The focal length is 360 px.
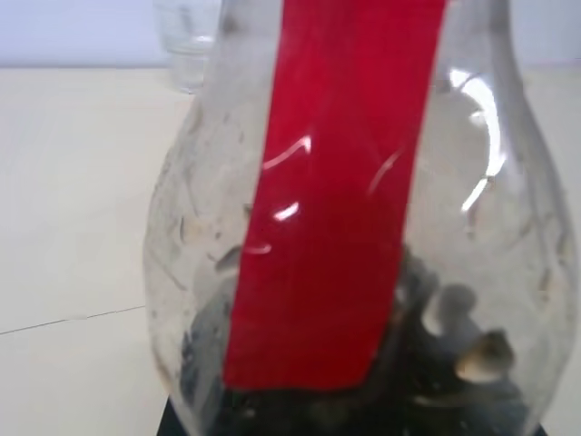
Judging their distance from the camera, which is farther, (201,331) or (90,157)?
(90,157)

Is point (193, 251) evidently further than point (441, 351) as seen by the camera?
Yes

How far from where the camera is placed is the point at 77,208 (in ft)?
0.747

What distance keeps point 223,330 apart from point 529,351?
100mm

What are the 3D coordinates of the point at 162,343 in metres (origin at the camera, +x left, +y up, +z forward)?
(0.053, -0.051, 0.146)

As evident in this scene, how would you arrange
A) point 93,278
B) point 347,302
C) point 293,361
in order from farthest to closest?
point 93,278
point 347,302
point 293,361

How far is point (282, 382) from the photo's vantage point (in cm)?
7.7

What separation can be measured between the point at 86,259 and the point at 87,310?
3.7 cm

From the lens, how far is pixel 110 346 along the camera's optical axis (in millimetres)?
154

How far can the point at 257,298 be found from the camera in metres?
0.105

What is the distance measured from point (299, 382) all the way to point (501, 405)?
2.27 inches

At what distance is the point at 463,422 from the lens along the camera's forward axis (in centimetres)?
7.0

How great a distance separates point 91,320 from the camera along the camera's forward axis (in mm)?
163

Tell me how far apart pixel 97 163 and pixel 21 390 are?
17.9 cm

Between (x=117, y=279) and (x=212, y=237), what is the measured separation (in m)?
0.071

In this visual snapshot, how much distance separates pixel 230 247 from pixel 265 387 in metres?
0.075

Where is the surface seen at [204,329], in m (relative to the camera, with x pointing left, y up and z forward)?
(0.023, -0.029, 0.095)

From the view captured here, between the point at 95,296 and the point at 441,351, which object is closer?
the point at 441,351

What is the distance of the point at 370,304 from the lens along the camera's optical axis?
10.6 centimetres

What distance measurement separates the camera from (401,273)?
4.92 inches

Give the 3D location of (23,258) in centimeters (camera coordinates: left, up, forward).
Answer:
(14.4, -2.0, 19.0)

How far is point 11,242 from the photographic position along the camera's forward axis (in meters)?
0.199

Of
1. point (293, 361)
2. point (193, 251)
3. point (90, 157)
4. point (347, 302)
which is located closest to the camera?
point (293, 361)
